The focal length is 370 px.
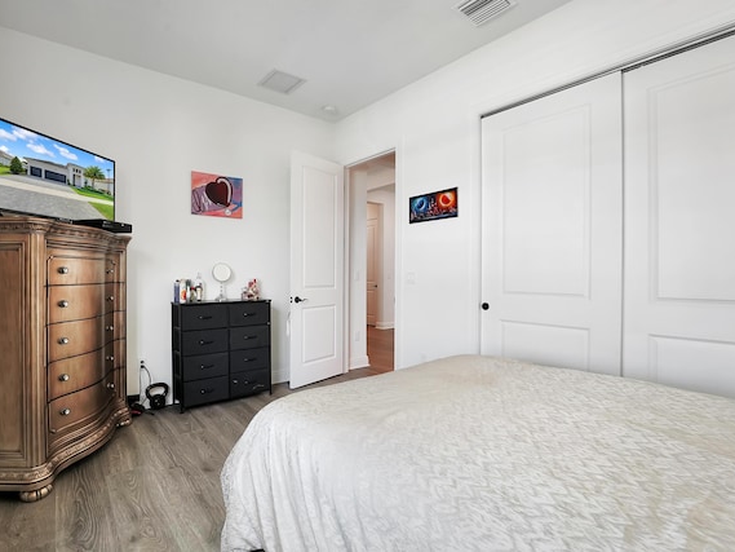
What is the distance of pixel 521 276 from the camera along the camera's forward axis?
259 cm

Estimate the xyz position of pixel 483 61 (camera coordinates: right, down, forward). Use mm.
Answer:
(886, -1629, 2807)

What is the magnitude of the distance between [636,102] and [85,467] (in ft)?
12.5

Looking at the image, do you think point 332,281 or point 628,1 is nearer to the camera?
point 628,1

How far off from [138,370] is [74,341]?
3.64 feet

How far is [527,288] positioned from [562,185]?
0.71 metres

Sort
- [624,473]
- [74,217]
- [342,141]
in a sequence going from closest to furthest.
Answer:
1. [624,473]
2. [74,217]
3. [342,141]

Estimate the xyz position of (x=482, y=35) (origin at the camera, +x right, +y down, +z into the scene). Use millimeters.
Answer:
(835, -1740, 2676)

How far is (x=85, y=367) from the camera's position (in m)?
2.31

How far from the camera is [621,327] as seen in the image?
212 cm

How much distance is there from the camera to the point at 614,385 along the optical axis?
60.2 inches

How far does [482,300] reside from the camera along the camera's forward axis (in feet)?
9.25

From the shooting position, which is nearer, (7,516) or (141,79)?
(7,516)

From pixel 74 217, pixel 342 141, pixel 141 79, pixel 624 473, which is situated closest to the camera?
pixel 624 473

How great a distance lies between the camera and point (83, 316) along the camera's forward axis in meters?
2.30

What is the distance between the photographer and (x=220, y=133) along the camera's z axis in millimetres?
3640

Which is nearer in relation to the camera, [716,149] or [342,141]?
[716,149]

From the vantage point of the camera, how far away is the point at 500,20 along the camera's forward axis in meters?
2.49

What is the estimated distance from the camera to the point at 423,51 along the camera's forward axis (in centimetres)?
290

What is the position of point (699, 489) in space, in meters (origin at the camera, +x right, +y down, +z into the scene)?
(0.70, 0.45, 0.77)

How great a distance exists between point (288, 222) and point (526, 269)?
254cm

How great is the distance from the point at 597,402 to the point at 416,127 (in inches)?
108

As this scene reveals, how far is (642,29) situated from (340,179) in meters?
2.80
